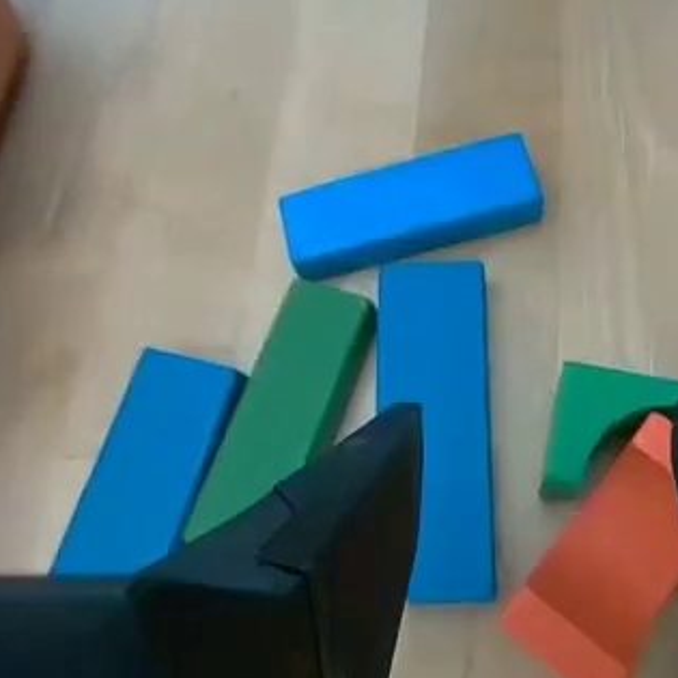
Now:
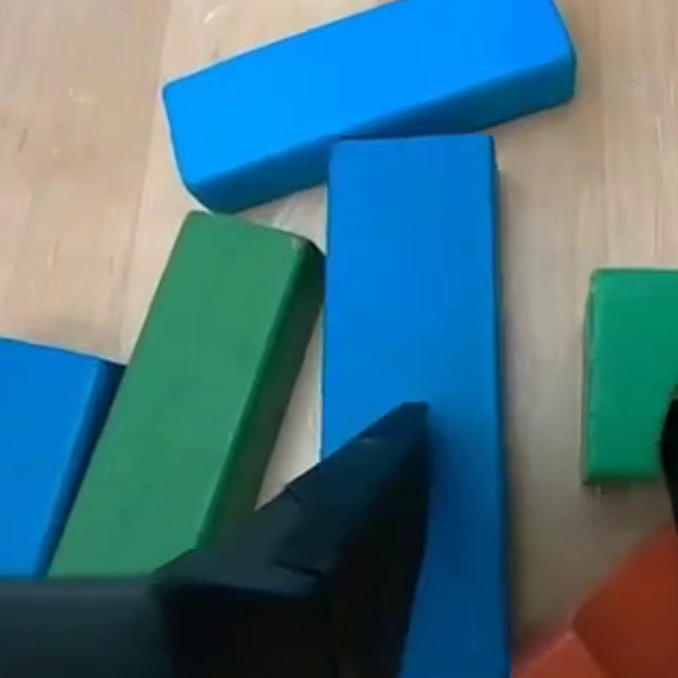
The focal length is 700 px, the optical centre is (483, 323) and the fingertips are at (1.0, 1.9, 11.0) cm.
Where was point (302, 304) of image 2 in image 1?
[364, 339]
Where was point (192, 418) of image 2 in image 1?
[292, 412]
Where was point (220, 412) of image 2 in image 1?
[310, 406]
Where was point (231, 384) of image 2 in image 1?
[317, 390]
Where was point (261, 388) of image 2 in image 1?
[337, 391]
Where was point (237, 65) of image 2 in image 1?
[327, 190]
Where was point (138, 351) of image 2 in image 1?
[256, 369]
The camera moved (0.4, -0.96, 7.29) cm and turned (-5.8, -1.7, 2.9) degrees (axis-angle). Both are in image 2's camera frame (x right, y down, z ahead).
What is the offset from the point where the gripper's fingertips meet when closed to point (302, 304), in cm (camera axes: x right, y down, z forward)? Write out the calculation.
Same point in image 1: (364, 339)
Lens distortion: small
With the camera's turn undone = (364, 339) rotated by (5.8, 1.7, -2.9) degrees = (384, 274)
Shift in x = 384 - 302 = 82 px
Pixels from centre = 384 - 483 = -99 px
Depth = (focal length · move right - pixels from centre · move ahead) / shift = (700 · 0.4 - (-99) · 7.29) / 82 = (280 - (-721.71)) / 82 = 1001.71 / 82 = 12.2 cm
Right of the camera = (x - centre x) · depth / focal length = (302 - 483) · 12.2 / 700 = -3.2 cm
Down from the camera = (y - centre y) · depth / focal length = (304 - 323) · 12.2 / 700 = -0.3 cm
From the fingertips = (right, down, depth) - fingertips = (-3.2, -0.3, 12.2) - (1.0, 1.9, 11.0) = (-4.2, -2.2, 1.2) cm
Between the fingers? no
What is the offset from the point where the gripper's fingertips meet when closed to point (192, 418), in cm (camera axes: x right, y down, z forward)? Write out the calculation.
Same point in image 1: (292, 412)
Lens distortion: small
With the camera's turn undone = (292, 412) rotated by (5.8, 1.7, -2.9) degrees = (319, 349)
Shift in x = 319 - 192 = 127 px
Pixels from centre = 319 - 483 = -164 px
Depth = (focal length · move right - pixels from centre · move ahead) / shift = (700 · 0.4 - (-164) · 7.29) / 127 = (280 - (-1195.56)) / 127 = 1475.56 / 127 = 11.6 cm
Right of the camera = (x - centre x) · depth / focal length = (192 - 483) · 11.6 / 700 = -4.8 cm
Down from the camera = (y - centre y) · depth / focal length = (418 - 323) · 11.6 / 700 = 1.6 cm
From the fingertips = (right, down, depth) - fingertips = (-4.8, 1.6, 11.6) - (1.0, 1.9, 11.0) = (-5.8, -0.3, 0.6) cm
Between the fingers? no
